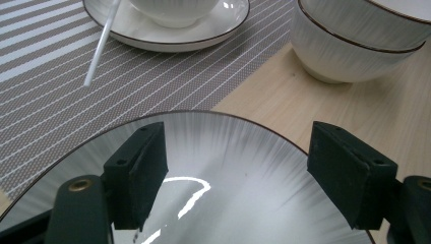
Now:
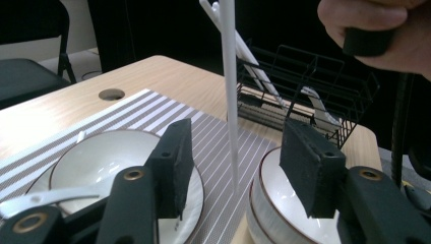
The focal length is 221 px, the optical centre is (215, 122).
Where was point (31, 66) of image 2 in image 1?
out of view
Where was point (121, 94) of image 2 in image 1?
out of view
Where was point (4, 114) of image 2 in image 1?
out of view
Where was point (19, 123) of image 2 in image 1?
out of view
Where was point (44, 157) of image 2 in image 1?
out of view
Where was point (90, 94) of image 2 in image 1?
out of view
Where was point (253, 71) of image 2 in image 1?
out of view
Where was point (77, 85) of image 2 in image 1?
out of view
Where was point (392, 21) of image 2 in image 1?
out of view
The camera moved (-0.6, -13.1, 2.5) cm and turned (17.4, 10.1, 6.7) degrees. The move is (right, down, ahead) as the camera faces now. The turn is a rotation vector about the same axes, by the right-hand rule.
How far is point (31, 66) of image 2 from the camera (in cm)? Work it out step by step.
Match in image 1: out of view, so can't triangulate
Estimated depth: about 93.1 cm
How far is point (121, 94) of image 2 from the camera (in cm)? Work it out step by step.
Match in image 1: out of view, so can't triangulate
Estimated depth: about 45.4 cm
